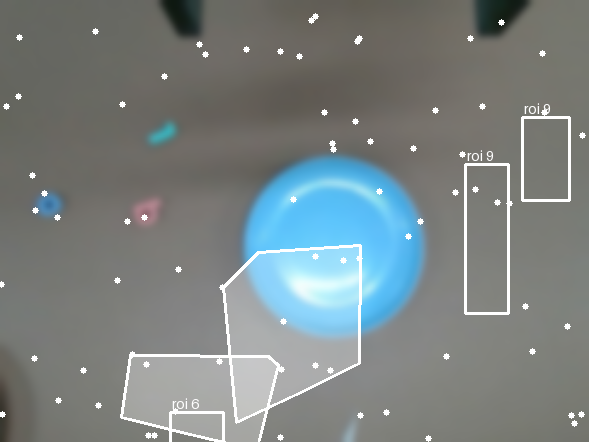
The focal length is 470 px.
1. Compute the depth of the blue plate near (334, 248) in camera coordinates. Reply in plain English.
Close to 53.0 cm.
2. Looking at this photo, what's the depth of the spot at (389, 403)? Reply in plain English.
That's 51.9 cm.
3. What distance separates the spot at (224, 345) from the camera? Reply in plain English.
The spot at (224, 345) sits about 52.4 cm away.
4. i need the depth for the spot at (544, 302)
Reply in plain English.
Looks like 53.0 cm.
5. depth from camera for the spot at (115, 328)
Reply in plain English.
That's 52.5 cm.
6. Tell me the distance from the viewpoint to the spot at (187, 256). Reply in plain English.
That's 53.3 cm.
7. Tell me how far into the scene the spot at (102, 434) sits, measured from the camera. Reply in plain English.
Close to 51.4 cm.
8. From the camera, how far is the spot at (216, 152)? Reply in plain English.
Around 54.6 cm.
